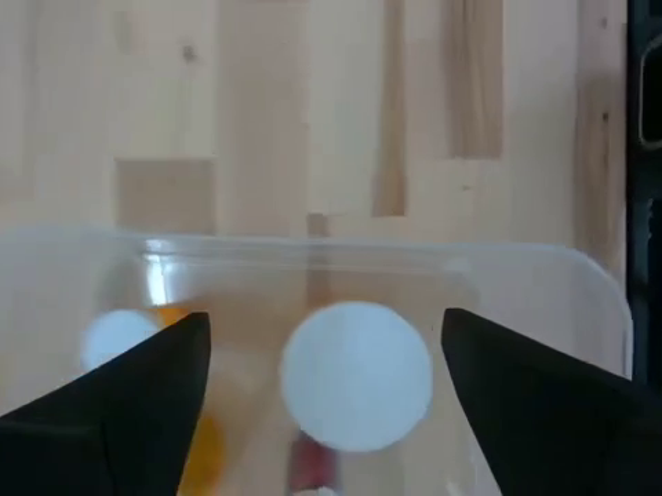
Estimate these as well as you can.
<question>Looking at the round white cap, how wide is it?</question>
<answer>44 mm.</answer>
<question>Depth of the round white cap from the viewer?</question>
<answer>128 mm.</answer>
